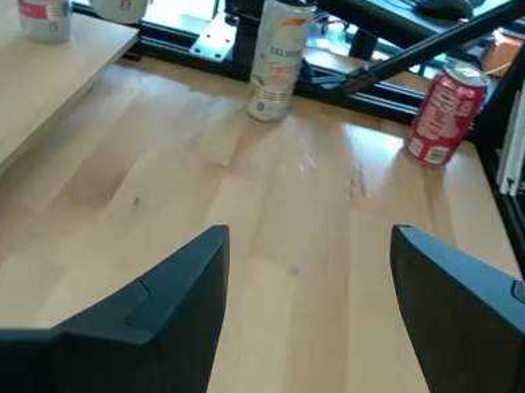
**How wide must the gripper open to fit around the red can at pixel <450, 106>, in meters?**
approx. 0.059 meters

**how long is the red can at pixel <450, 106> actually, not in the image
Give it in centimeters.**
approx. 12.8 centimeters

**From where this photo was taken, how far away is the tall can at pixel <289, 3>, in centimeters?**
approx. 47.5 centimeters

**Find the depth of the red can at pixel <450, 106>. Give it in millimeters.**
approx. 498 millimeters

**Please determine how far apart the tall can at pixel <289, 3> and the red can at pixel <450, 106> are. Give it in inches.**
approx. 8.6 inches

